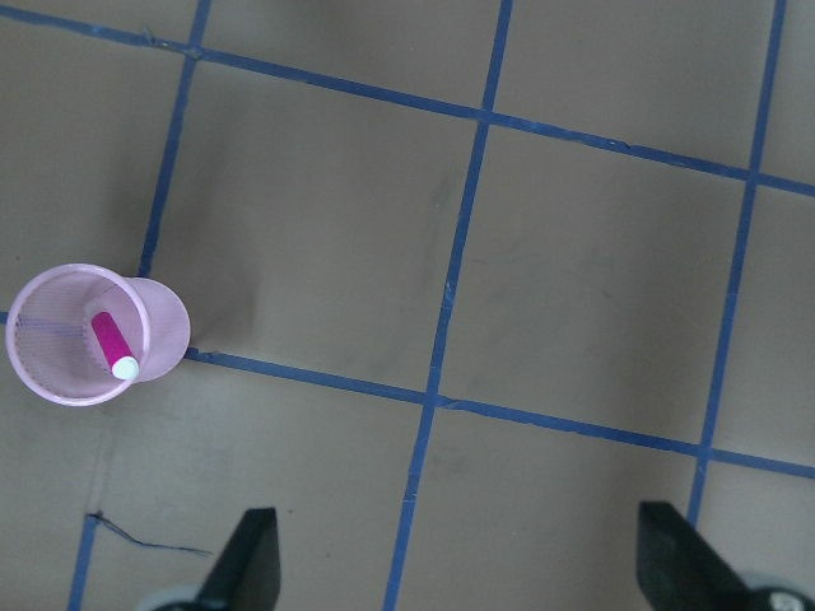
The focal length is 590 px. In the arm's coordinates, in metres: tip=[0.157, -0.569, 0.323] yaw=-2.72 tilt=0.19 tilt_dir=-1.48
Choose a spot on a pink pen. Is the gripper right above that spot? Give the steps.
Pink pen: pixel (120, 359)
Going straight down, the gripper lands at: (402, 405)
Offset right in the picture ≈ -0.178 m
Offset up in the picture ≈ 0.044 m
Picture right, in the arm's axes = (cos(yaw), sin(yaw)) = (cos(-2.72), sin(-2.72)) = (-0.912, -0.409)
Picture up, in the arm's axes = (-sin(yaw), cos(yaw)) = (0.409, -0.912)
Move = offset right × picture right + offset up × picture up = -0.178 × (-0.912, -0.409) + 0.044 × (0.409, -0.912) = (0.180, 0.033) m
New position = tip + move = (0.157, -0.569) + (0.180, 0.033) = (0.337, -0.536) m
Length of the move = √(0.180² + 0.033²) = 0.183 m
Lined up (within 0.02 m)? 0.183 ≥ 0.02, so no
